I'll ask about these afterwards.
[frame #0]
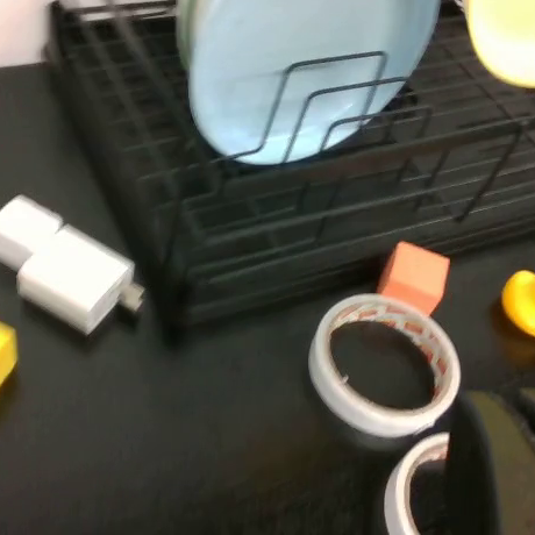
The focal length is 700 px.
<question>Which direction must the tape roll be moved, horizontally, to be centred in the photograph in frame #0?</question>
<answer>left</answer>
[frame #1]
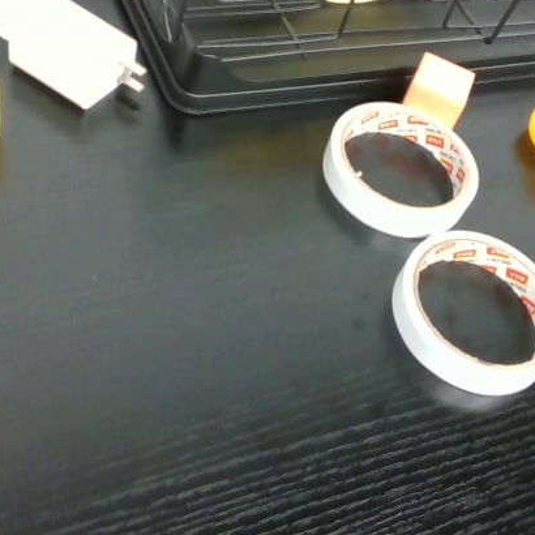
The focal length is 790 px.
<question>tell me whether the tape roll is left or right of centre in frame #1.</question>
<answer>right</answer>
